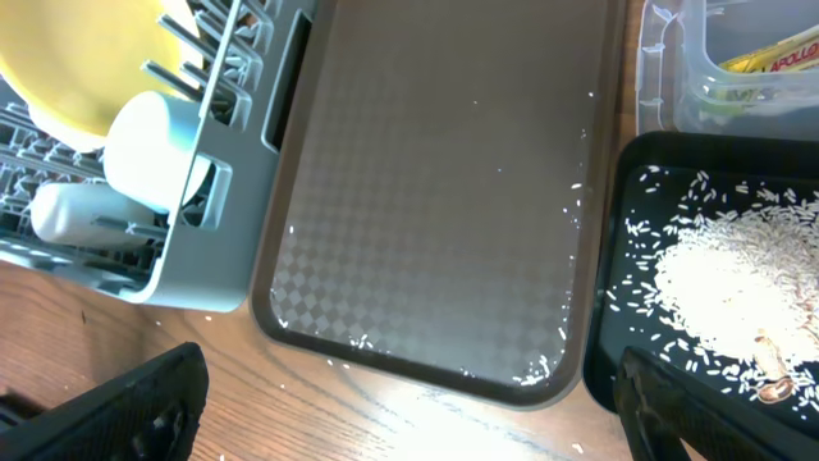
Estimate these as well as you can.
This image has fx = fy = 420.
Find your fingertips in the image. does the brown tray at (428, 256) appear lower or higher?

higher

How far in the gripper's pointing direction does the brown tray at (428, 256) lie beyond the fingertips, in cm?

24.2 cm

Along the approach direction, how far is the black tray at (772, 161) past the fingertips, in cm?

20.1 cm

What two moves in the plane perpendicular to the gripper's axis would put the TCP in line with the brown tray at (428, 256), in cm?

1.7 cm right and 9.8 cm down

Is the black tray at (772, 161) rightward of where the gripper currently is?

yep

